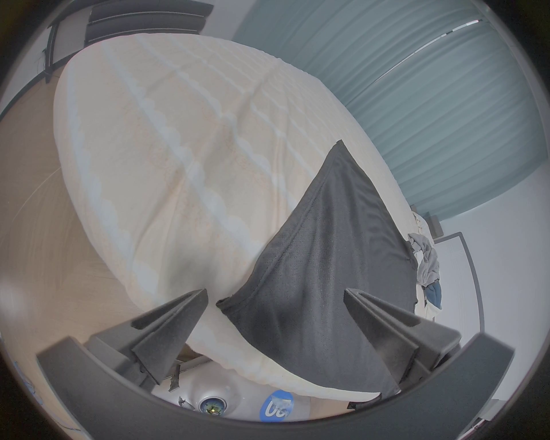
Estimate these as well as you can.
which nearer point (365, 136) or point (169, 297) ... point (169, 297)
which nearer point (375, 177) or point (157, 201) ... point (157, 201)
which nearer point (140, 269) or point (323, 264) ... point (140, 269)
